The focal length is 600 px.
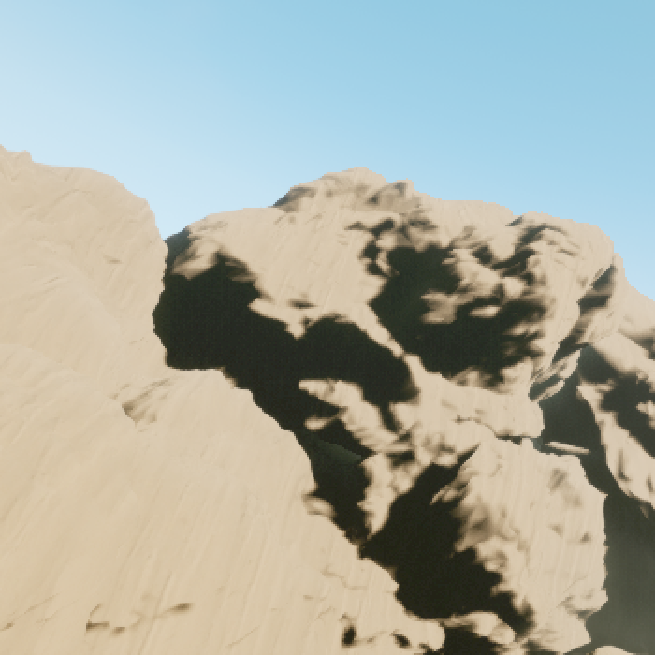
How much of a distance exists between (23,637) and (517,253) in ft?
146

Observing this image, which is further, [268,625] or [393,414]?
[393,414]

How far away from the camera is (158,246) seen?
178 ft

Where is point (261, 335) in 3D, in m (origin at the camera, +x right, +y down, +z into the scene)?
(-5.75, 0.75, 52.62)

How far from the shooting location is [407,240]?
5768 cm

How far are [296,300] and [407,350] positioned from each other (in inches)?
429

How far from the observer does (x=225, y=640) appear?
95.9 feet

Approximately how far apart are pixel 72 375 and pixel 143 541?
876cm

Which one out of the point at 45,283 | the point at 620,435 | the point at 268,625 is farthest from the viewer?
the point at 620,435

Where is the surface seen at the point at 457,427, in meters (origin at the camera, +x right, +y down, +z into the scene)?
(9.92, 7.59, 45.16)

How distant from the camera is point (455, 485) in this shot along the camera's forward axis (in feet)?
140

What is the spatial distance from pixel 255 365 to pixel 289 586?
20.9m

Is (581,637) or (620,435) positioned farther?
(620,435)

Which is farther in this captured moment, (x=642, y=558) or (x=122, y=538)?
(x=642, y=558)

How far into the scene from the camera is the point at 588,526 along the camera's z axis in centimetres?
4808

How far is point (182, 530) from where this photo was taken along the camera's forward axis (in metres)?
28.6

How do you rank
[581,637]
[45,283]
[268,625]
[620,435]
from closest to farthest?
[268,625], [45,283], [581,637], [620,435]

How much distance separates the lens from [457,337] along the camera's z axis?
50.0m

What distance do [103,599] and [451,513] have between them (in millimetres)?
24691

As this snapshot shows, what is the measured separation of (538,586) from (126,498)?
3334 cm

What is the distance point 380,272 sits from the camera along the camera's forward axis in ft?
187

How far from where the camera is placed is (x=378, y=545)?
42641mm

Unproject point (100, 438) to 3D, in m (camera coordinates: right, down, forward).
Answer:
(-9.76, 4.80, 26.05)
